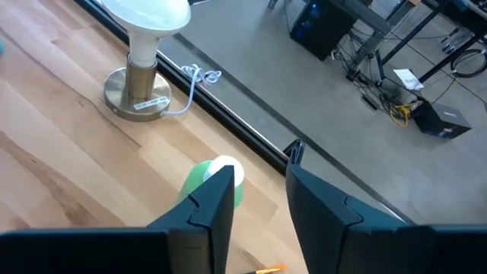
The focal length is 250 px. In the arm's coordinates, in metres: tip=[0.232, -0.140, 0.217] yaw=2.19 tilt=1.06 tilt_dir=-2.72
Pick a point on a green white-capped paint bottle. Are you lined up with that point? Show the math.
Green white-capped paint bottle: pixel (203, 170)
Going straight down, the gripper lands at: (183, 269)
Error right in the picture ≈ -0.013 m (as if seen from straight overhead; perspective puts the point's pixel right of the landing spot)
Error up in the picture ≈ 0.050 m
Picture right, in the arm's axes = (cos(yaw), sin(yaw)) = (cos(2.19), sin(2.19)) = (-0.580, 0.814)
Picture up, in the arm's axes = (-sin(yaw), cos(yaw)) = (-0.814, -0.580)
Move = error right × picture right + error up × picture up = -0.013 × (-0.580, 0.814) + 0.050 × (-0.814, -0.580) = (-0.033, -0.040) m
Target = tip + move = (0.232, -0.140) + (-0.033, -0.040) = (0.199, -0.180) m
Length of the move = √((-0.033)² + (-0.040)²) = 0.052 m
Lined up (within 0.02 m)? 0.052 ≥ 0.02, so no
